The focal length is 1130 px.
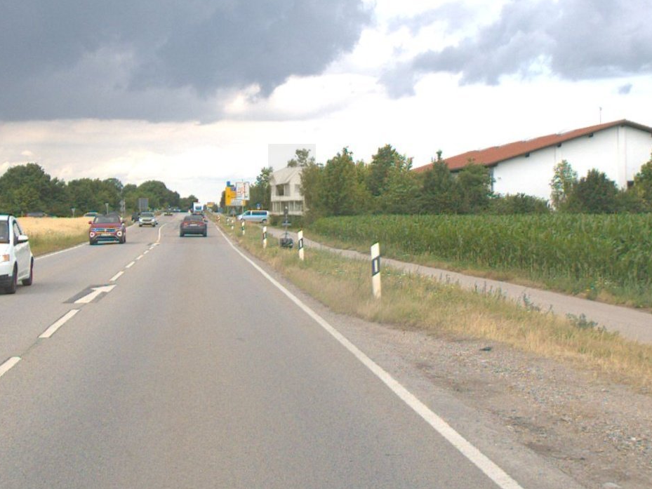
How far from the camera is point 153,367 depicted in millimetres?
11157

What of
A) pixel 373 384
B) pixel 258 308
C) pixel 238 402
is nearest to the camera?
pixel 238 402

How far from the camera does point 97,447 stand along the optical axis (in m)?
7.45

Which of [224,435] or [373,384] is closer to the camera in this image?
[224,435]

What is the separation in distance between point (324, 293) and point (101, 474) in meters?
13.7

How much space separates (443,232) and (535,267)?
11091 mm

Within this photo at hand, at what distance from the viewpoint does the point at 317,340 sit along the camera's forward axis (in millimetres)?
13853

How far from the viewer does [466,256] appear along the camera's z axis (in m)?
40.3

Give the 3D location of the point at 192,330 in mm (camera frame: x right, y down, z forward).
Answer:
(-1739, 1064, 14695)

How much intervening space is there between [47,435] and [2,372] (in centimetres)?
325

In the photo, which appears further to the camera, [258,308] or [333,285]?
[333,285]

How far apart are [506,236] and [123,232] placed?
29781mm

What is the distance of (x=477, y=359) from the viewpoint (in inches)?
472

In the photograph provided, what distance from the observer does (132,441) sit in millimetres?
7554

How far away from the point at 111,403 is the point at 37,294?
13108 mm

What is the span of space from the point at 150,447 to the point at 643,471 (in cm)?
305

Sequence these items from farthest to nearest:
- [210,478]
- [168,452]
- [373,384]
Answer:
[373,384], [168,452], [210,478]

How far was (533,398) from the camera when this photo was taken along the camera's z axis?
379 inches

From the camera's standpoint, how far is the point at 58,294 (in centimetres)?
2147

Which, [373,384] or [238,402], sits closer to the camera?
[238,402]

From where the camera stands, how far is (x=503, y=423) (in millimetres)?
8650

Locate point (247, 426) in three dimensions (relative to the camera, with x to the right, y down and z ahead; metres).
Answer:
(-0.57, 1.25, 8.21)

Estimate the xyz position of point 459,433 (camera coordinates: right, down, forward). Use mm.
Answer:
(931, 1273, 8152)
